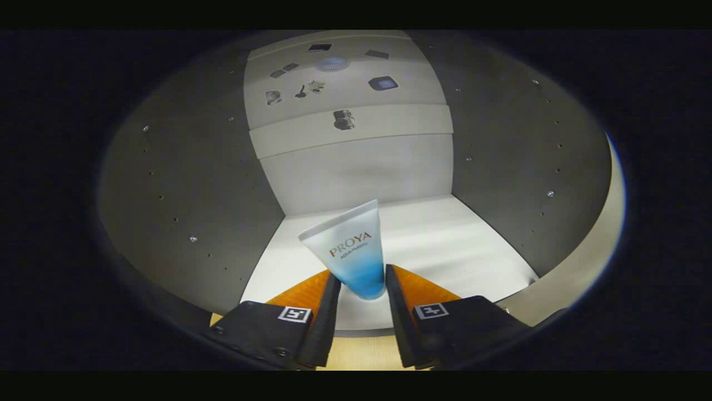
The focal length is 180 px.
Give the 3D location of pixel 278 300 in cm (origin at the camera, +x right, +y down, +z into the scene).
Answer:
(-5.0, 6.8, 8.5)

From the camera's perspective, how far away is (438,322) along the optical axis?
0.056m

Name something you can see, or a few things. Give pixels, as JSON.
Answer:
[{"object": "lighter horizontal band", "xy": [389, 125]}, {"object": "open cabinet", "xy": [183, 184]}]

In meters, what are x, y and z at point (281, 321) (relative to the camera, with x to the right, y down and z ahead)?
(-0.036, 0.062, 0.058)

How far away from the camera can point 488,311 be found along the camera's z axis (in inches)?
2.06

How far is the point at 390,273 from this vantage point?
0.132m

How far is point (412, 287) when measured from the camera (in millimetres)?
106

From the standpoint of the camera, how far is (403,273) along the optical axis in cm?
13.0

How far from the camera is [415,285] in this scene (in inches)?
4.21

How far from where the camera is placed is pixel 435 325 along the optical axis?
0.054 metres

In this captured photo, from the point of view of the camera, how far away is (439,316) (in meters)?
0.060
